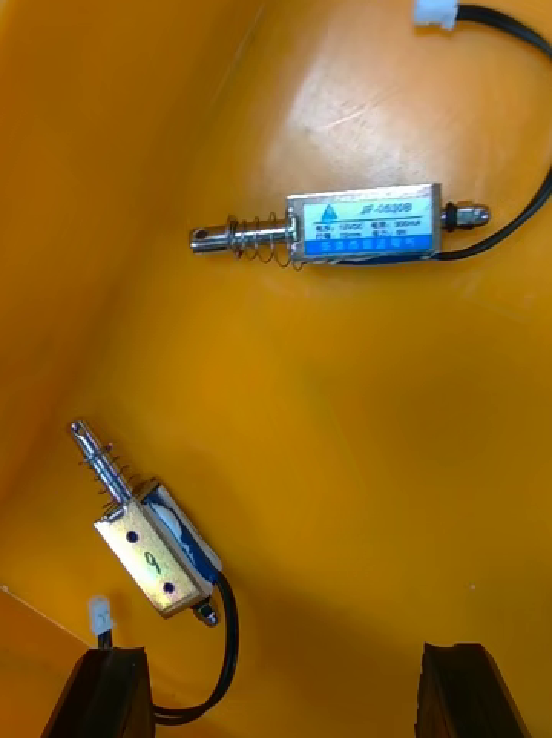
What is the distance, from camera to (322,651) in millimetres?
158

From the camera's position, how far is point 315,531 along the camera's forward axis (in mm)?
151

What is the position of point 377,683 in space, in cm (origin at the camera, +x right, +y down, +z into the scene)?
(2.7, 8.3, 15.7)

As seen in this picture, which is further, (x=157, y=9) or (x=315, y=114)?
(x=315, y=114)

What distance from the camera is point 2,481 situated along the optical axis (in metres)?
0.16

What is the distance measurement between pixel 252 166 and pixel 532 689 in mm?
147

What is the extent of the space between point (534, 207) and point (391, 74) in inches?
1.63

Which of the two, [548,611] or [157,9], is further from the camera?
[548,611]

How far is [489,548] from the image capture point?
14.4 cm

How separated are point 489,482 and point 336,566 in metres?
0.04

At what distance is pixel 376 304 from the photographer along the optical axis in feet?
0.45

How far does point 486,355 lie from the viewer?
5.34 inches

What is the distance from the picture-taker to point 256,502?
152 millimetres

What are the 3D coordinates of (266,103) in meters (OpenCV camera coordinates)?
(-0.002, -0.058, 0.133)

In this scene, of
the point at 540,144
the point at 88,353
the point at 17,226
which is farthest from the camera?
the point at 88,353

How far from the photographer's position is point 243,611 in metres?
0.16

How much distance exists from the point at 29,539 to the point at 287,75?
0.14 metres

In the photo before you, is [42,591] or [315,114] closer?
[315,114]

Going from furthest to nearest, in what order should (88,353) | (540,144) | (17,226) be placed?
(88,353)
(540,144)
(17,226)

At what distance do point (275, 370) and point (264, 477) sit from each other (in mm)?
28

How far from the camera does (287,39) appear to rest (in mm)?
130

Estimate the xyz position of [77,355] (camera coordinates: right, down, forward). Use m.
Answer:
(-0.049, -0.003, 0.149)
